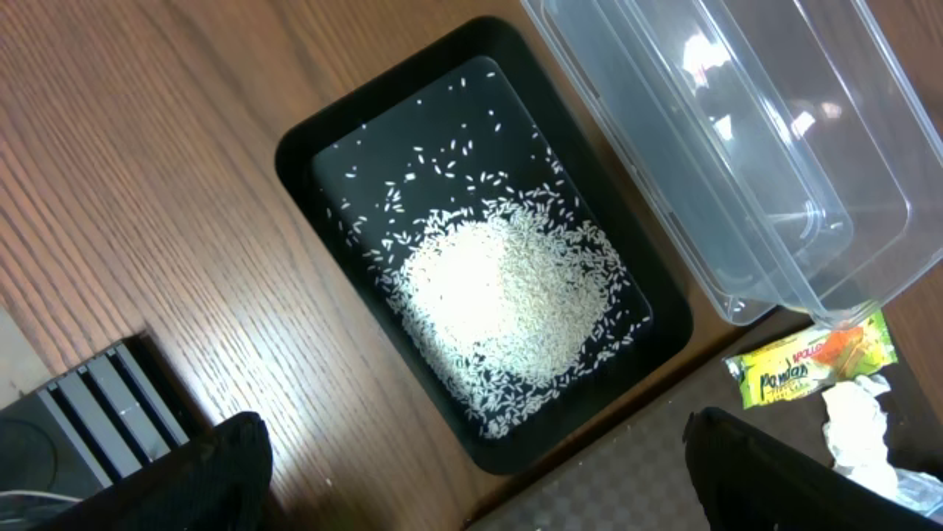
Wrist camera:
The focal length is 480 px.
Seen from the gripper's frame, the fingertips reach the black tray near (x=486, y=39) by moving 0.008 meters to the right, 0.068 meters up and 0.312 meters forward.
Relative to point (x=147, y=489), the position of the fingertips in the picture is higher.
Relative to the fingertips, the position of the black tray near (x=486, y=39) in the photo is higher.
